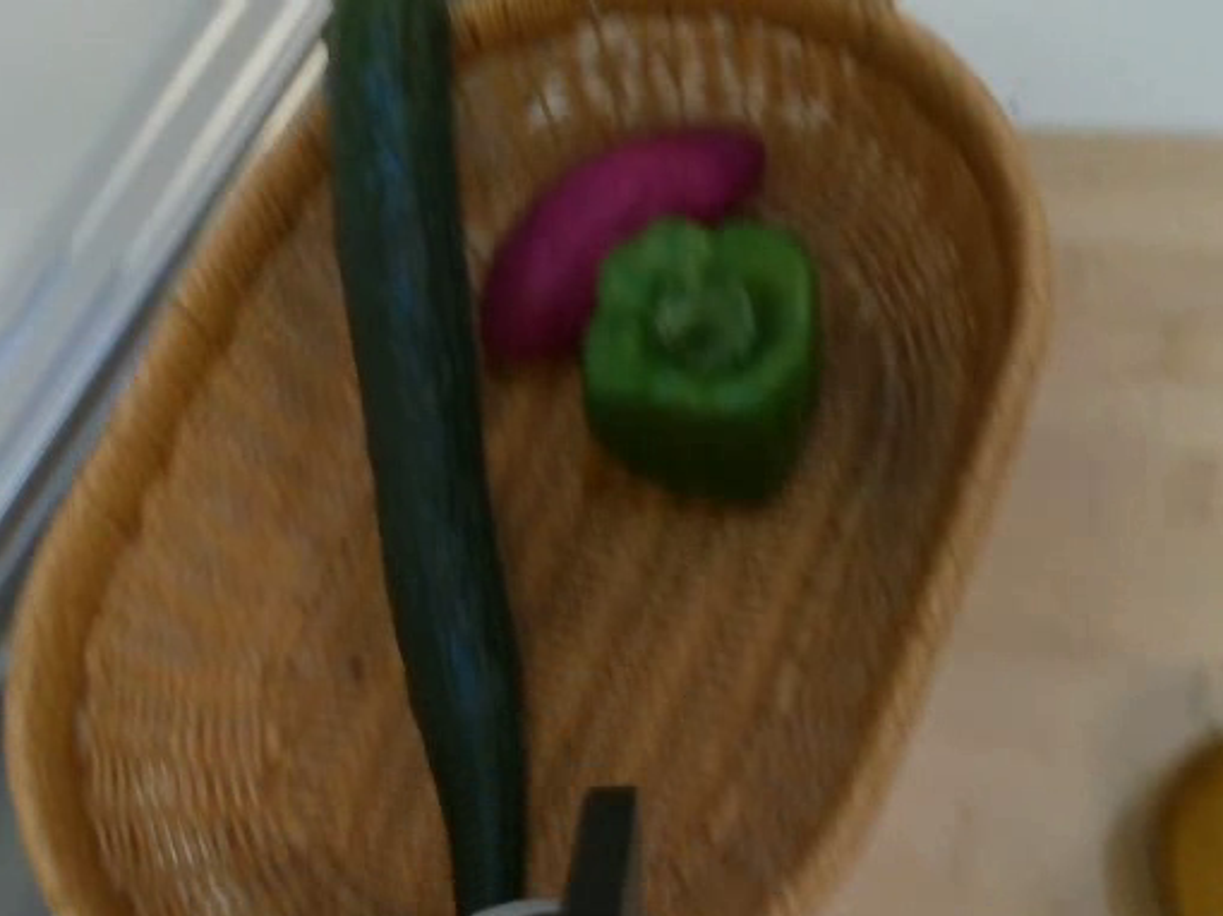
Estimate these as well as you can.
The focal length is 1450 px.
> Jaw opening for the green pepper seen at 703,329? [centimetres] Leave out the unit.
6.5
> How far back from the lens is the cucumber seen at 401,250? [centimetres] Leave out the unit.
43.4
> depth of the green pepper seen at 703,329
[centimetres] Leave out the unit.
40.6
